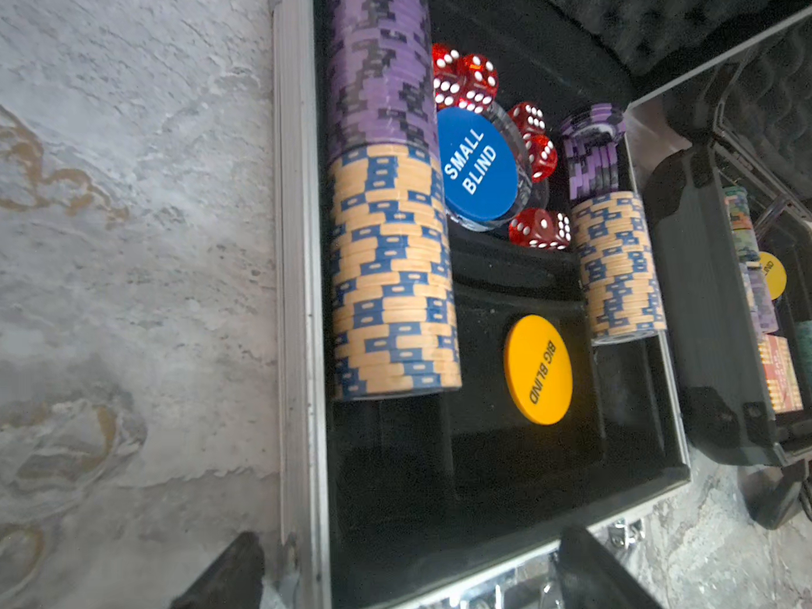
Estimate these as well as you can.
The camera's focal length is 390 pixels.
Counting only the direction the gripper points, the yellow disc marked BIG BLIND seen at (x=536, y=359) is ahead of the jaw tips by 9 cm.
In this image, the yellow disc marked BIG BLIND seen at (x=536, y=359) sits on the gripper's right.
